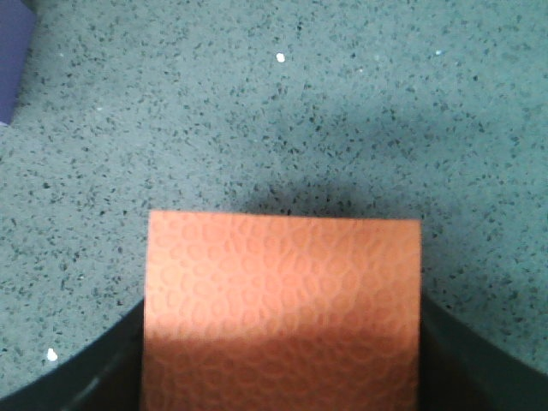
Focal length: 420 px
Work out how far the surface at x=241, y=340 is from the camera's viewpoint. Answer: 8.0 centimeters
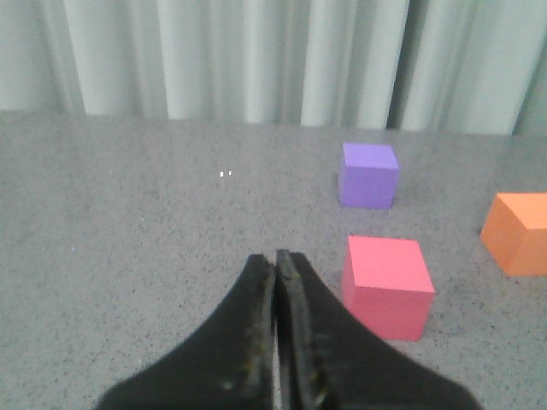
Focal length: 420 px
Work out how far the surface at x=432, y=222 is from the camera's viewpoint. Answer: 49.4 centimeters
